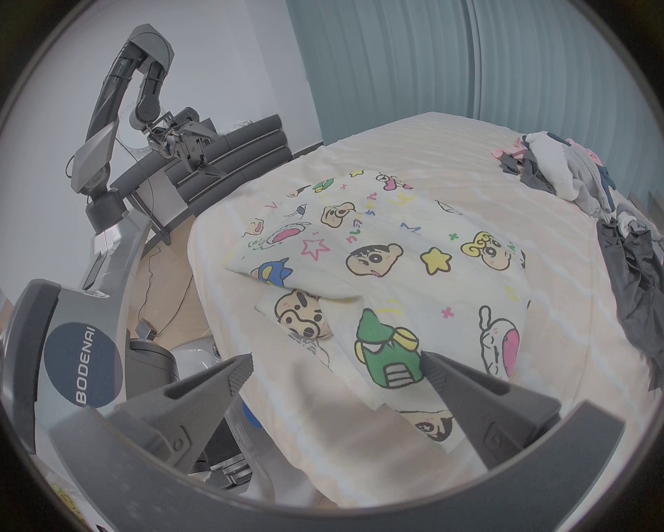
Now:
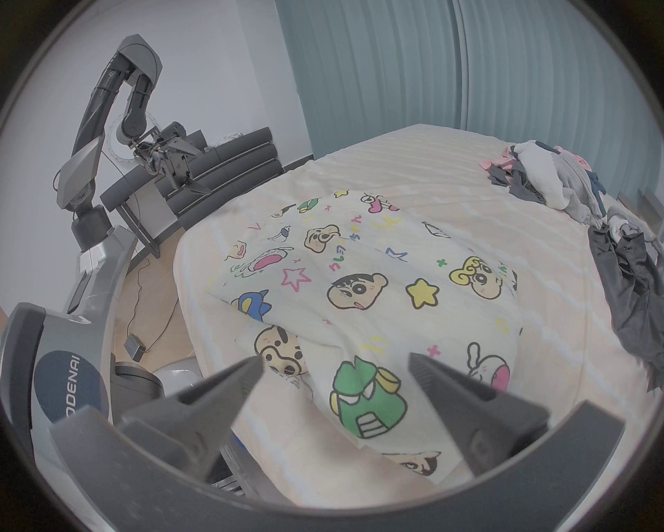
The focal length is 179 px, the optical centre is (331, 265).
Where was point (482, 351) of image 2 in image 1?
[493, 314]
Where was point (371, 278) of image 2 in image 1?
[387, 249]
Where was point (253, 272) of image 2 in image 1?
[272, 244]
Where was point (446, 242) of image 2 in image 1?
[458, 218]
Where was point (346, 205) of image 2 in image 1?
[362, 184]
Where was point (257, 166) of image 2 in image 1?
[267, 154]
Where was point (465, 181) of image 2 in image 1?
[476, 168]
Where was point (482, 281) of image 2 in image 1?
[492, 253]
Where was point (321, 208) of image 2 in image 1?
[337, 187]
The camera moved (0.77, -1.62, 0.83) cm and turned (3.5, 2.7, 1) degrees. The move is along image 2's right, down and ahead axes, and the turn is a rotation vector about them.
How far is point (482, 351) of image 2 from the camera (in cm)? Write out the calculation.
In image 1: (493, 314)
Lens distortion: too large to triangulate
Estimated depth ~ 8.2 cm
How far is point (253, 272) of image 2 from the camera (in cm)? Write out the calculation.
In image 1: (272, 244)
Lens distortion: small
Without the rotation = (272, 244) rotated by (-3.5, -2.7, -1) degrees = (263, 256)
Parallax in y = 256 - 272 = -16 px
Pixels from centre = 256 - 265 = -9 px
Depth = (focal length * move down - pixels from centre * move ahead) / parallax = (179 * (-1.62) - (-9) * 0.83) / (-16) = (-289.98 - (-7.47)) / (-16) = -282.51 / (-16) = 17.7 cm
